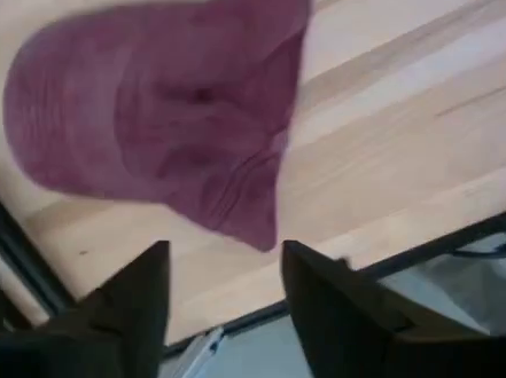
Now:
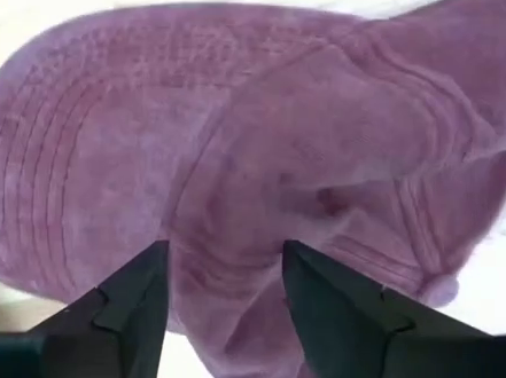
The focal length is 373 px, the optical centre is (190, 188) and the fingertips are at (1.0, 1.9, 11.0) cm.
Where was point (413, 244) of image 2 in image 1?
[254, 113]
